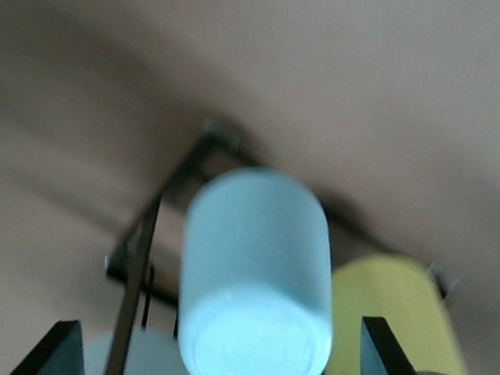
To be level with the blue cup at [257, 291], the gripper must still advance 0.009 m.
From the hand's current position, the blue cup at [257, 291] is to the right.
